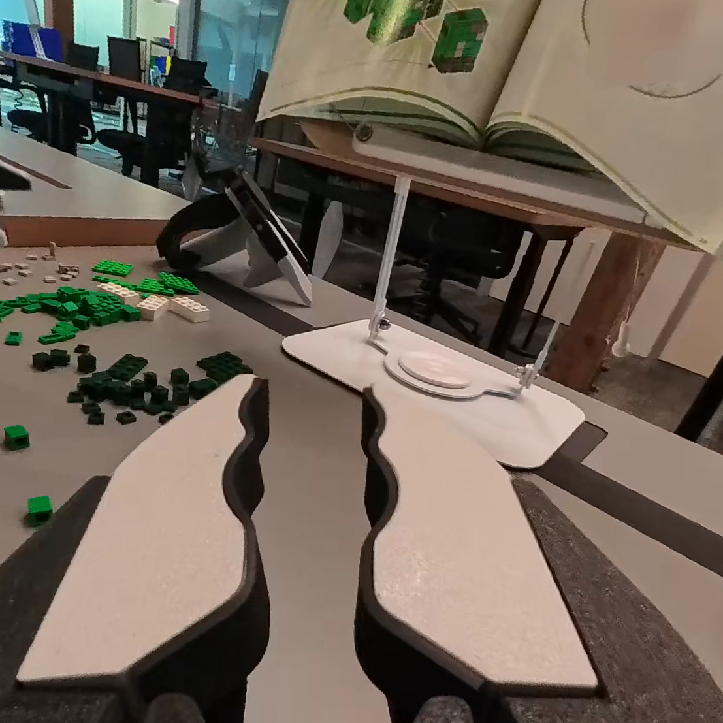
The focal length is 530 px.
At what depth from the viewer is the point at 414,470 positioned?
95 millimetres

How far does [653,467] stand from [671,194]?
19.5 cm

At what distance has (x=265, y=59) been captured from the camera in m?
5.16

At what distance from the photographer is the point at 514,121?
0.32 meters

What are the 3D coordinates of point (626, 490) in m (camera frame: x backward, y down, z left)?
(-0.357, 0.089, -0.173)

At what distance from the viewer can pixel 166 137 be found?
3477 mm

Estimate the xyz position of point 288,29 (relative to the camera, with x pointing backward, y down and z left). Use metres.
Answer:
(-0.438, -0.251, 0.060)

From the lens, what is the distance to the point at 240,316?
1.598 feet

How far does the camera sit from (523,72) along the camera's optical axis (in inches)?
13.38

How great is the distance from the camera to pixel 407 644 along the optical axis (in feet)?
0.21

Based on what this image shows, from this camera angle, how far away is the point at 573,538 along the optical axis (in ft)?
0.27

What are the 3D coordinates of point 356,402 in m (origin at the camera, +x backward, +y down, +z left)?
(-0.380, 0.033, 0.005)

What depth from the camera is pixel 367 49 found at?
39.3 cm
